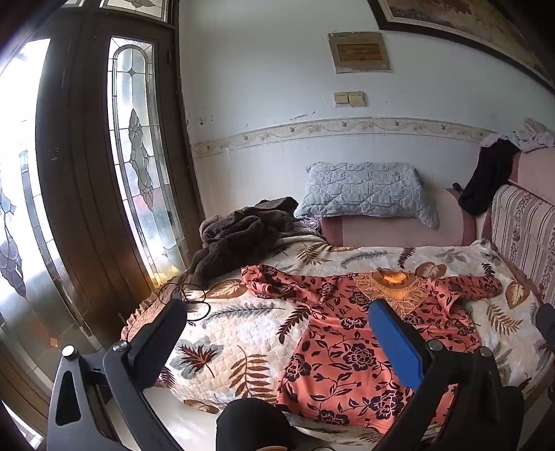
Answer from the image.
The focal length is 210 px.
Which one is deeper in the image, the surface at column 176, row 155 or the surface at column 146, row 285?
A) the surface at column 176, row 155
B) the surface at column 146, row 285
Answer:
A)
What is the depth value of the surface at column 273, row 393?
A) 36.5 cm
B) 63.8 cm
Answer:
A)
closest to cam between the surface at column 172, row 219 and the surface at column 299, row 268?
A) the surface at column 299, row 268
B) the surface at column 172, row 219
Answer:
A)
